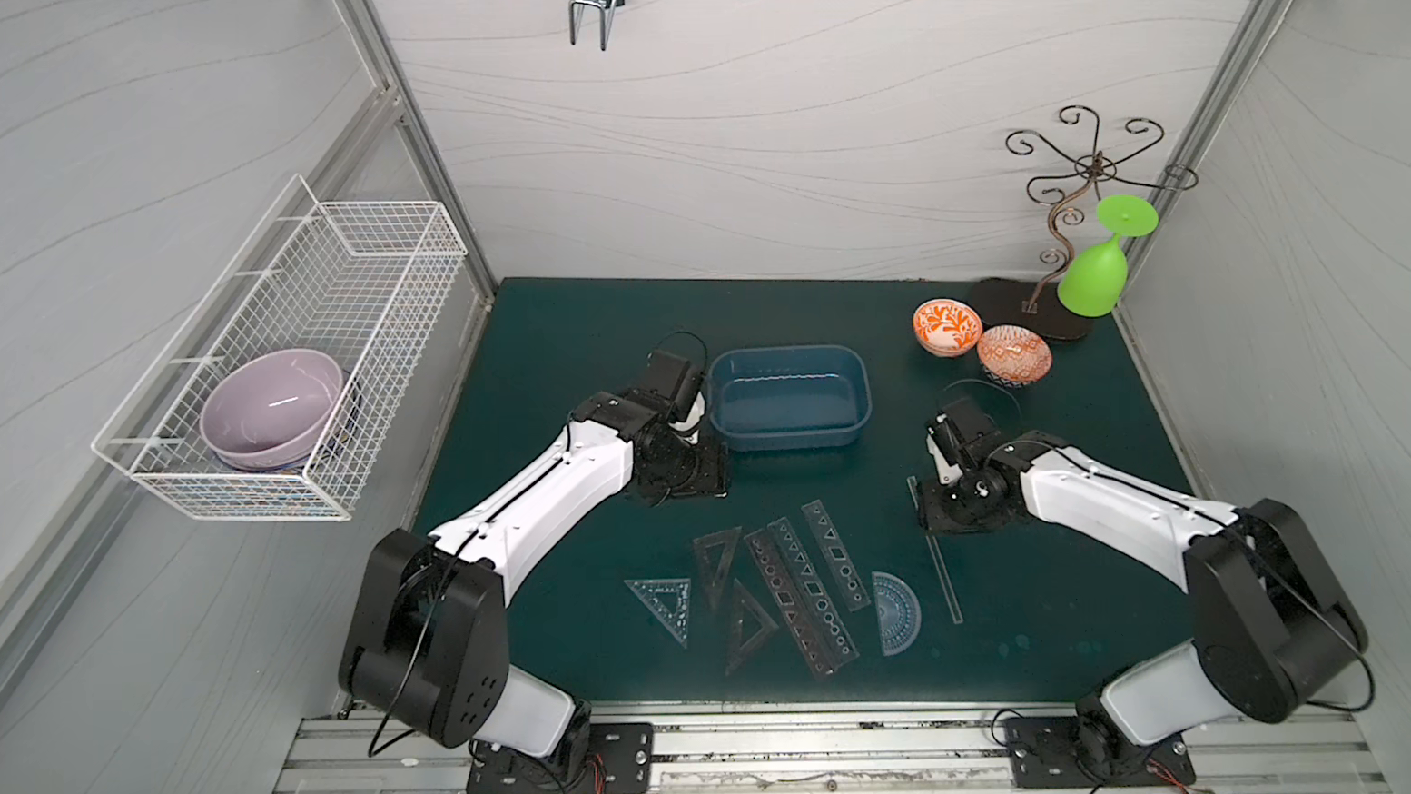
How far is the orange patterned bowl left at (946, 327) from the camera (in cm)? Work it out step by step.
Opposite edges: (912, 327), (981, 327)
Actual size ~ 11.6 cm
Size in the image = 981 - 912 = 69 px
Focal length ~ 660 px
Distance from the camera = focal length * actual size / size in the image = 660 * 11.6 / 69 = 111.0 cm
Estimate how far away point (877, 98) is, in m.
0.99
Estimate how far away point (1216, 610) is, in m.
0.46
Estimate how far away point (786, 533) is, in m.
0.93
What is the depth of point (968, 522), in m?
0.79
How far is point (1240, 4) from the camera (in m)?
0.89
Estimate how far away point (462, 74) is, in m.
0.95
